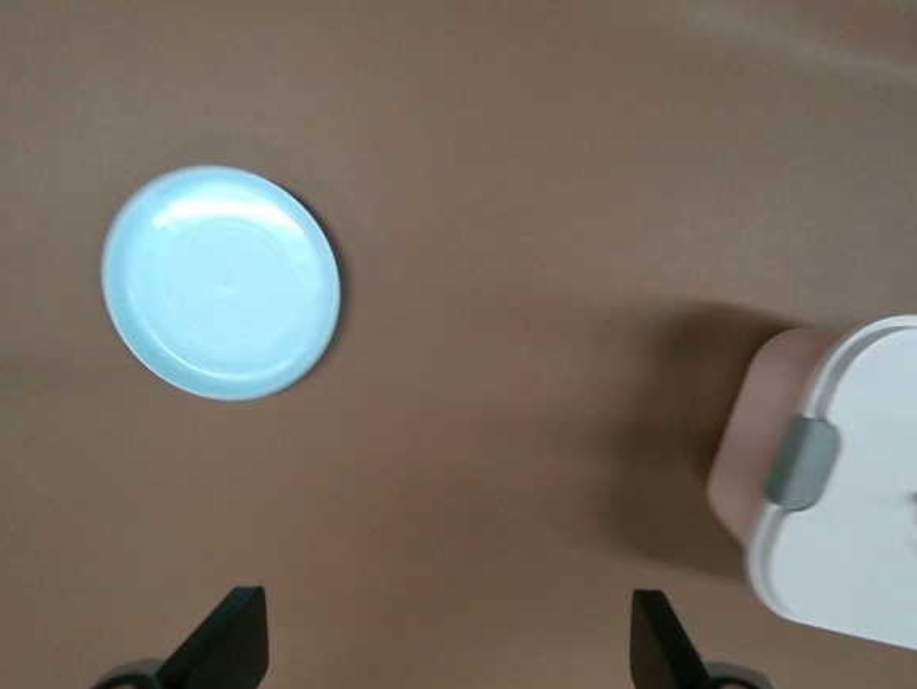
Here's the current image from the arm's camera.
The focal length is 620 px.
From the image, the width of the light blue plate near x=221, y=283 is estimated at 0.188 meters.
